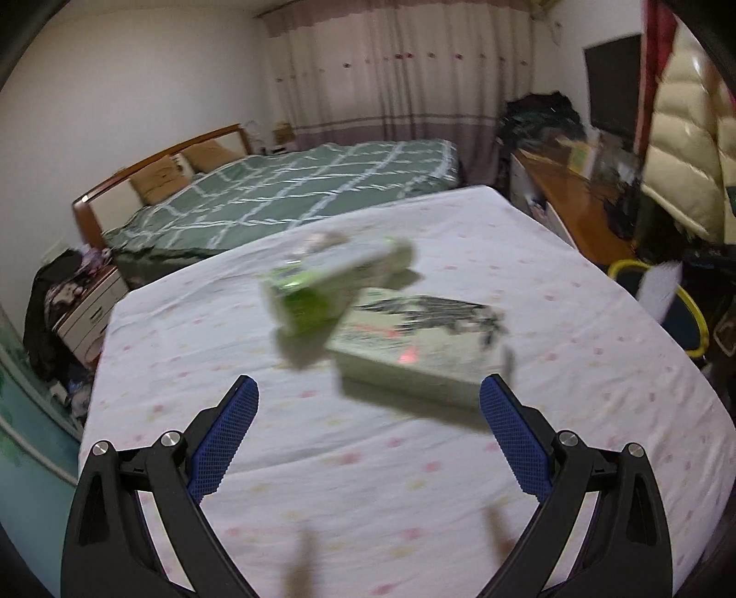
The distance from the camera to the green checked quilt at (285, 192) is 126.1cm.
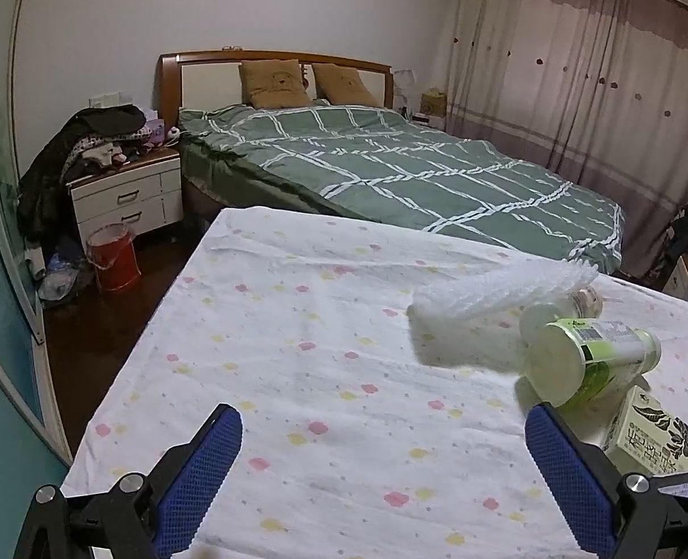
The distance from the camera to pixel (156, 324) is 23.0cm.
